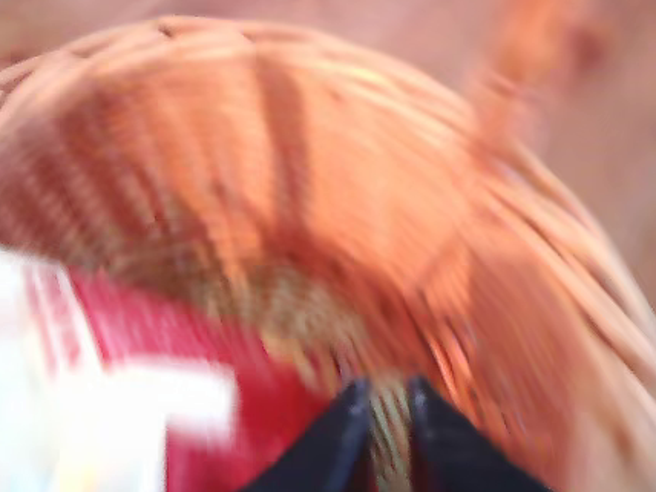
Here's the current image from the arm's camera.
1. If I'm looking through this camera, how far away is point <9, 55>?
39.7 centimeters
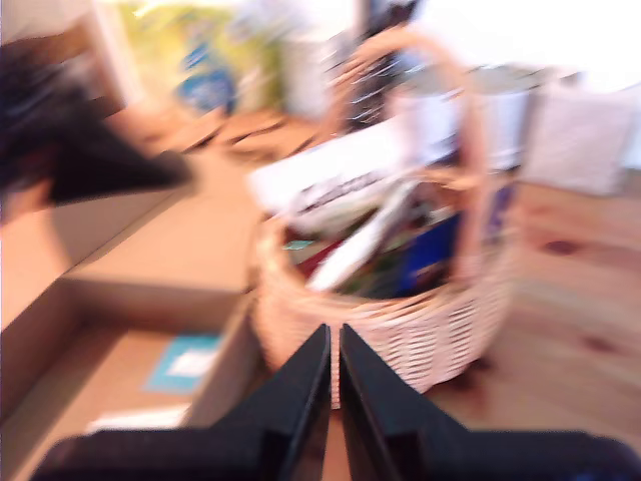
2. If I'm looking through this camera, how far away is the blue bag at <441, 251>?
31.5 centimeters
